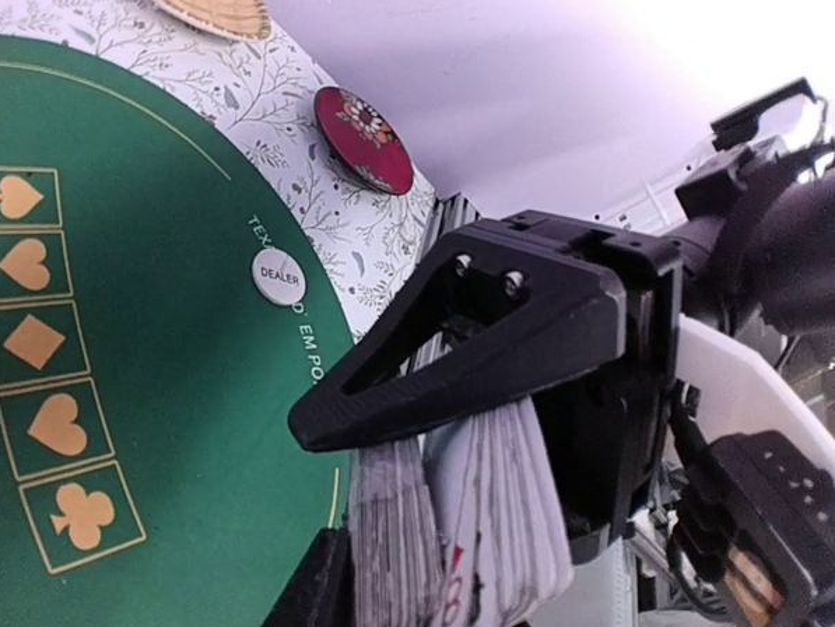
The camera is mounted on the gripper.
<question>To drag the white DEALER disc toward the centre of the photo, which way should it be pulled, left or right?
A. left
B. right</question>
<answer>B</answer>
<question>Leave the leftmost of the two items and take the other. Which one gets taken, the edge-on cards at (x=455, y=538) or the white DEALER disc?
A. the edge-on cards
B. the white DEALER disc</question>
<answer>A</answer>
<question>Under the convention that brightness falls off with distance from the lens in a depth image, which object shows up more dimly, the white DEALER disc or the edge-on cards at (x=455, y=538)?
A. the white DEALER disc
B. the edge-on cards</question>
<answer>A</answer>
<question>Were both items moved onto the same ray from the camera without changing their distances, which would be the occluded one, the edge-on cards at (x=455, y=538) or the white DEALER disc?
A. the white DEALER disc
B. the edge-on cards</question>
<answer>A</answer>
